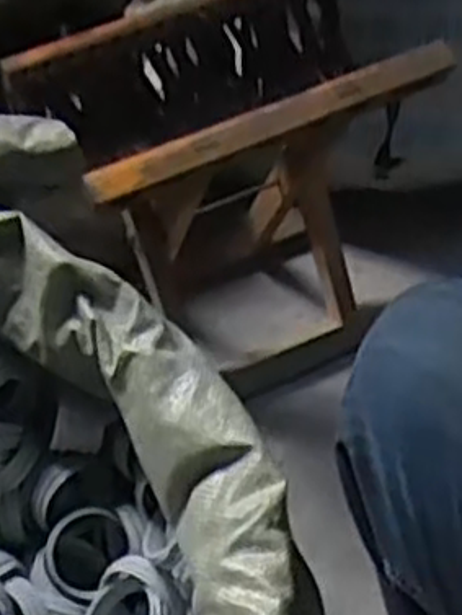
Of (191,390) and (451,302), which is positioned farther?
(191,390)

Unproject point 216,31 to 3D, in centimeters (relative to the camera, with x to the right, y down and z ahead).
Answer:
(-1.3, -25.2, 92.9)

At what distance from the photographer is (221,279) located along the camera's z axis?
3.804 feet

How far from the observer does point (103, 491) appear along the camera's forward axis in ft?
2.35

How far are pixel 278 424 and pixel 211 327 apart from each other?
15.5 centimetres

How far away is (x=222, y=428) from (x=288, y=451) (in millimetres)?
455

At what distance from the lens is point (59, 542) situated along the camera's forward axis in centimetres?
72.1

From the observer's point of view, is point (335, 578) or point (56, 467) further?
point (335, 578)

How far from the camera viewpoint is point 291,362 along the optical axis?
1.06 meters

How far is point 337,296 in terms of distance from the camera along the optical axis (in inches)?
43.04

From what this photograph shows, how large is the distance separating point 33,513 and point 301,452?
38.0cm

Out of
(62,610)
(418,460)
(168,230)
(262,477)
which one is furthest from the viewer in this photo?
(168,230)

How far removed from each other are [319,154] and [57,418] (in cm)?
40.8

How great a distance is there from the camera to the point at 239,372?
1045 millimetres

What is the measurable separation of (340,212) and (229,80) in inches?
12.15

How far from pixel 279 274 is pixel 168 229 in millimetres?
224

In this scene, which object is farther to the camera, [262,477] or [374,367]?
[262,477]

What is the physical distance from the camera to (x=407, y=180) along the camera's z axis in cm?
118.1

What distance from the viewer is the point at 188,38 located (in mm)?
919

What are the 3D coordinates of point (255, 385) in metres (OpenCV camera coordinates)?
(0.024, 0.078, 1.046)

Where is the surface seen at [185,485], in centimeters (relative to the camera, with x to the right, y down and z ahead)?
(-2.6, 10.1, 59.1)

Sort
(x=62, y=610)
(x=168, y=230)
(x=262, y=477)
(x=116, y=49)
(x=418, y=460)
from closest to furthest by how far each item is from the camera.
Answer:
(x=418, y=460)
(x=262, y=477)
(x=62, y=610)
(x=116, y=49)
(x=168, y=230)

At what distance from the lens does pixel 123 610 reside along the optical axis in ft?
2.29
